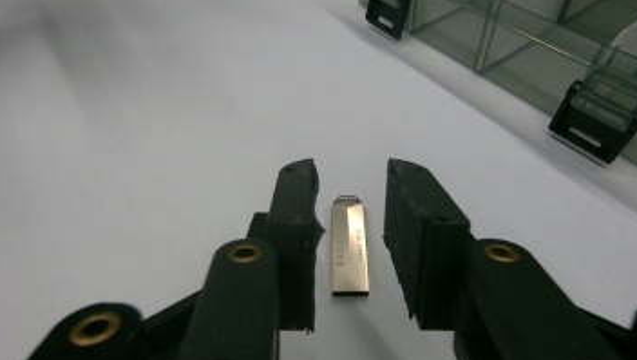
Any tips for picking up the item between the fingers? Close the fingers gently on its long sides and keep it level, since it's thin and smooth metal.
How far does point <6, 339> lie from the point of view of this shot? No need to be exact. 0.13 meters
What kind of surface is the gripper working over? It's a plain, smooth white surface, like a tabletop.
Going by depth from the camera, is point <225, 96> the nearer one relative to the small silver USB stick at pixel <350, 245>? nope
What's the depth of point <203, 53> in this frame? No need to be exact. 0.22 meters
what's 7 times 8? 56
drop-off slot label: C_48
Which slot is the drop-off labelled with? The drop-off slot is labelled C_48.
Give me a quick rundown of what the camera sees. A small metallic USB stick lies on a white surface between two black gripper fingers. At the upper right there's part of a clear plastic container with black latches.
